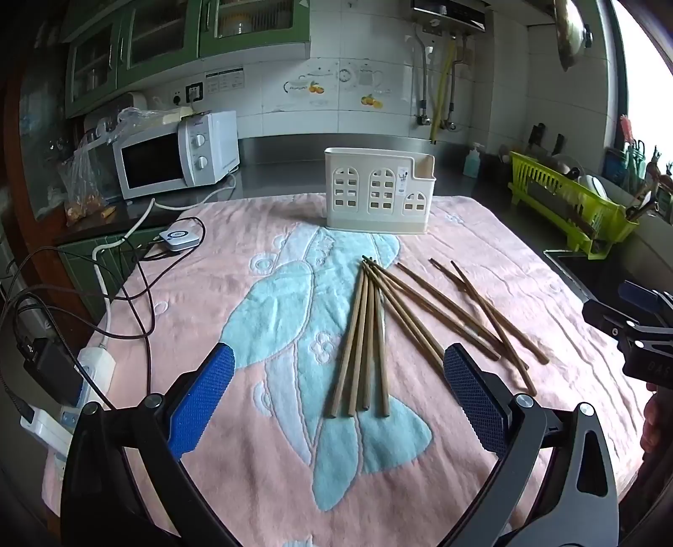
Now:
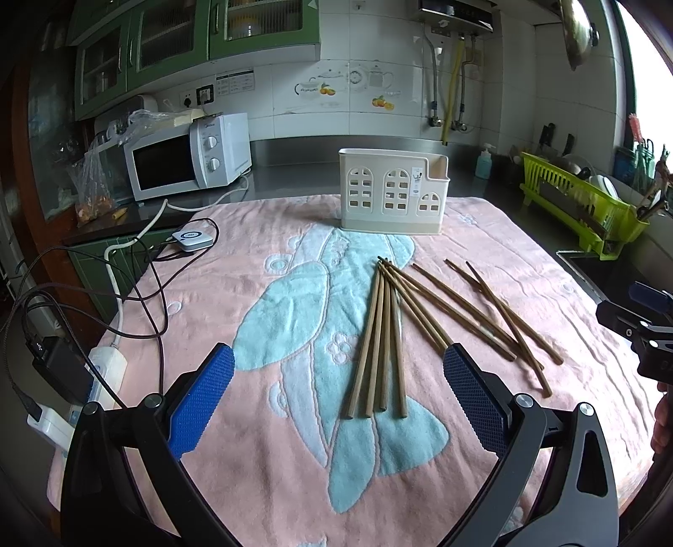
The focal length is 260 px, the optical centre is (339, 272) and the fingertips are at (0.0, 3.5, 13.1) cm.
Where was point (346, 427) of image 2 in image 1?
[330, 426]
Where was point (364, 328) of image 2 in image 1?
[348, 327]
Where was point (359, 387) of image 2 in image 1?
[341, 386]
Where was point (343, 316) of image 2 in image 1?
[327, 316]
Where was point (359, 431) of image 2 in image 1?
[342, 430]
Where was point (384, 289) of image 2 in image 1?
[368, 288]
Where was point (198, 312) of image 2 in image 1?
[184, 312]
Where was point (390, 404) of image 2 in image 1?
[372, 403]
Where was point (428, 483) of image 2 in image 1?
[411, 482]
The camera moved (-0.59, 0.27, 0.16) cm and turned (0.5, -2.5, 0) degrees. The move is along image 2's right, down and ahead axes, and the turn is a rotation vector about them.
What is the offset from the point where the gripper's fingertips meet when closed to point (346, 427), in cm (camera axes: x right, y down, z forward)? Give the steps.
In image 1: (330, 426)
Lens distortion: too large to triangulate
Depth by eye: about 19.1 cm
Right of the camera: about 0.6 cm
Down from the camera: about 13.1 cm
Offset = (right, down, depth) - fingertips = (0.6, 13.1, 19.1) - (0.0, 3.5, 13.1) = (0.6, 9.6, 6.0) cm
Between the fingers? no
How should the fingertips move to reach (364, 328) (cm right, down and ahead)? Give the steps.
In image 1: (348, 327)
Lens distortion: small
With the camera's turn undone = (348, 327) rotated by (-0.5, 2.5, 0) degrees = (359, 330)
Shift in x = 359 - 364 = -5 px, too small to triangulate
Depth by eye: about 28.3 cm
Right of the camera = (x - centre x) * depth / focal length = (364 - 339) * 28.3 / 260 = 2.7 cm
Down from the camera = (y - centre y) * depth / focal length = (328 - 272) * 28.3 / 260 = 6.1 cm
Offset = (right, down, depth) - fingertips = (2.7, 6.1, 28.3) - (0.0, 3.5, 13.1) = (2.7, 2.6, 15.2) cm
Between the fingers? no
